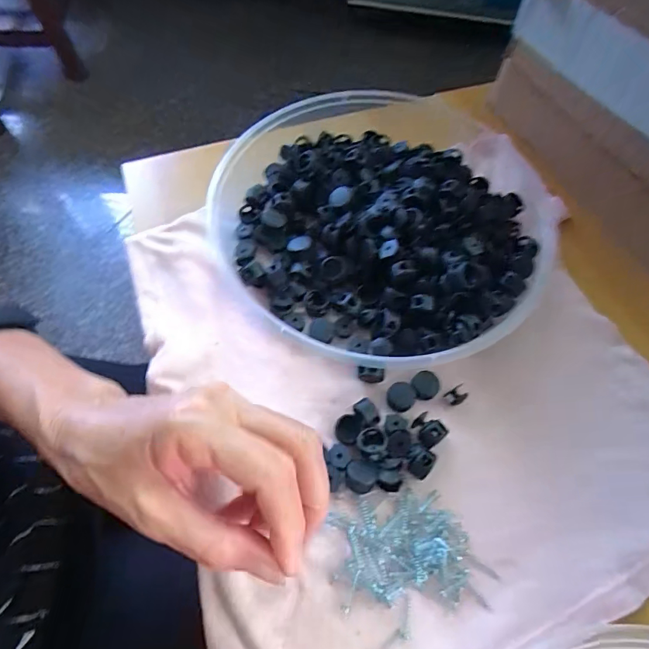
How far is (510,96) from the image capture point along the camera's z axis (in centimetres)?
37.6

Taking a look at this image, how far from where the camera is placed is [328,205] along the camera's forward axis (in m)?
0.303

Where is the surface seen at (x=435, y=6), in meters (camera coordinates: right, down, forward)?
(0.302, -0.865, 1.152)

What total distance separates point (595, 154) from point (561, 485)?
245 millimetres

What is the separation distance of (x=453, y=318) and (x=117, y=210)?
969 mm

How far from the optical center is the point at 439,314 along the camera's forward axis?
25.8 centimetres

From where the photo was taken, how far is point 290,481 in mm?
173

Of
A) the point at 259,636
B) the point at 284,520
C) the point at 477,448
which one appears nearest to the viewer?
the point at 284,520

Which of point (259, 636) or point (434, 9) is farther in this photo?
point (434, 9)

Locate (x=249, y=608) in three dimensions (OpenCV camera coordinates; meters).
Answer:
(-0.038, 0.142, 0.212)

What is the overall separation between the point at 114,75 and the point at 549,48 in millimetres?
1217

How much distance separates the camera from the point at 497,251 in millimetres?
286

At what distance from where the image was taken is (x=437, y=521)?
0.229 metres

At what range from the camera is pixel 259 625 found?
20.9cm

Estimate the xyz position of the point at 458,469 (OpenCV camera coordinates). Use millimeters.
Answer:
(79, 85, 250)

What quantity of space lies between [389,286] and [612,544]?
0.625ft

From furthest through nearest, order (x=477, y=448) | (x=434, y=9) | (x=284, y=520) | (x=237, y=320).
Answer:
(x=434, y=9), (x=237, y=320), (x=477, y=448), (x=284, y=520)

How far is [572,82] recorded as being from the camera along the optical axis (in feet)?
1.037

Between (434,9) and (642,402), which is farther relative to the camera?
(434,9)

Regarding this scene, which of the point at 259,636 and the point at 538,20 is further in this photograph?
the point at 538,20

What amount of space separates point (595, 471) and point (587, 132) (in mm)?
252

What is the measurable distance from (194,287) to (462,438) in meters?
0.202

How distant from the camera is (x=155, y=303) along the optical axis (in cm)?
29.4
